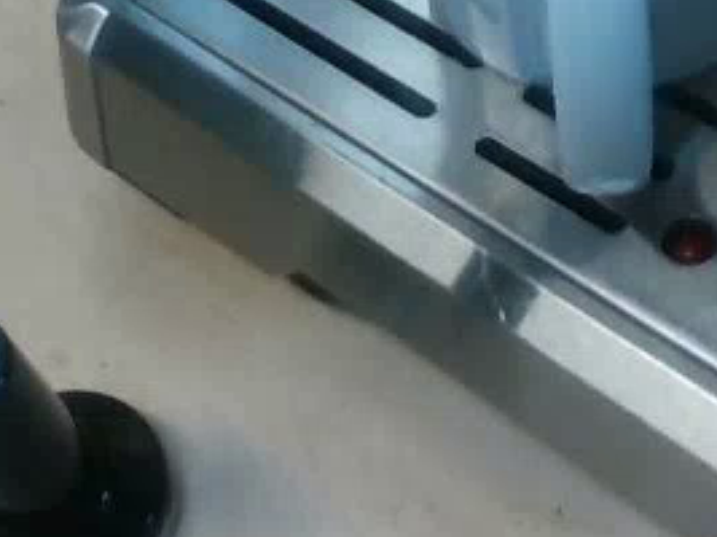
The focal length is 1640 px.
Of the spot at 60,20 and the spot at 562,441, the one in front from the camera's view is the spot at 562,441.
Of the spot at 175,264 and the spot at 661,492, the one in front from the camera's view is the spot at 661,492.
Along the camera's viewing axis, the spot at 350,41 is 35 cm out.
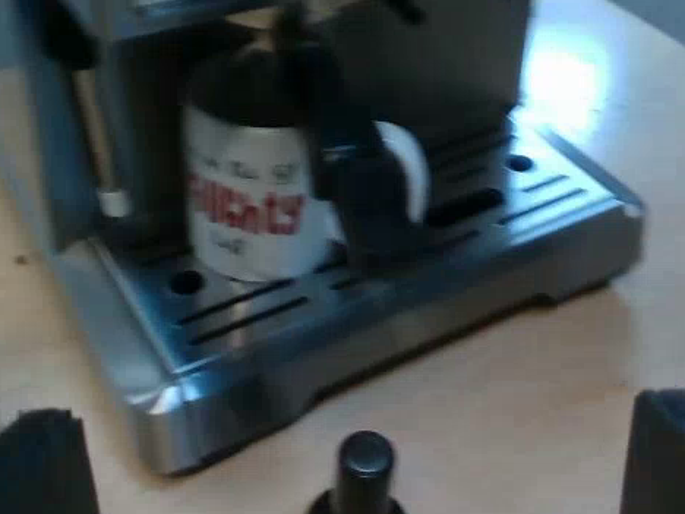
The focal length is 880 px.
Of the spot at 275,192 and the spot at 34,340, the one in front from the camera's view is the spot at 275,192.
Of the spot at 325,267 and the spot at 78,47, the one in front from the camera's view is the spot at 78,47.
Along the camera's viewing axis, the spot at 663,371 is 50 cm out.
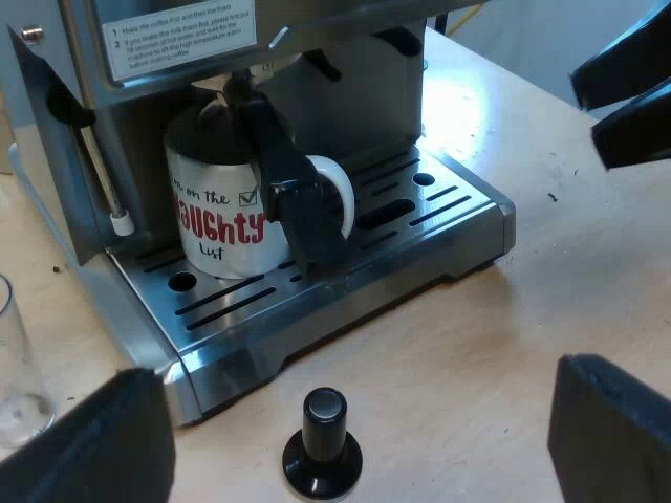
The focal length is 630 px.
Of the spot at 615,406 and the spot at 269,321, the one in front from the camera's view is the spot at 615,406.
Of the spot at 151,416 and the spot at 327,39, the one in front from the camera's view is the spot at 151,416.
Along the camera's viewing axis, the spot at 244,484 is 39 cm out.
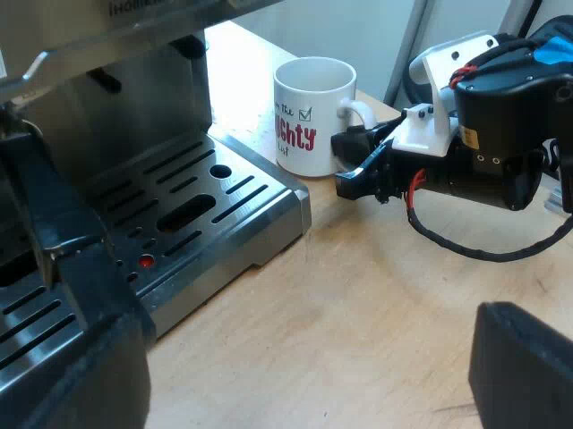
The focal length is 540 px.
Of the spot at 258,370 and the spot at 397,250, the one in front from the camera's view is the spot at 258,370.
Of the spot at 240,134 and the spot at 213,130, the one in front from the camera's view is the spot at 213,130.
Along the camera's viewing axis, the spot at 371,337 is 44 cm out.
